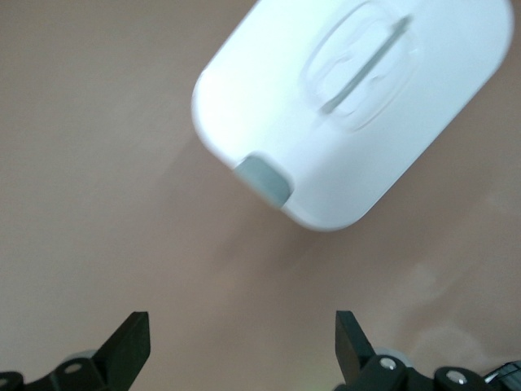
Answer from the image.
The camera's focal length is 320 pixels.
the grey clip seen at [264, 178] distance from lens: 332 mm
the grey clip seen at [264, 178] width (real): 31 mm
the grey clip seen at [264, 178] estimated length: 62 mm
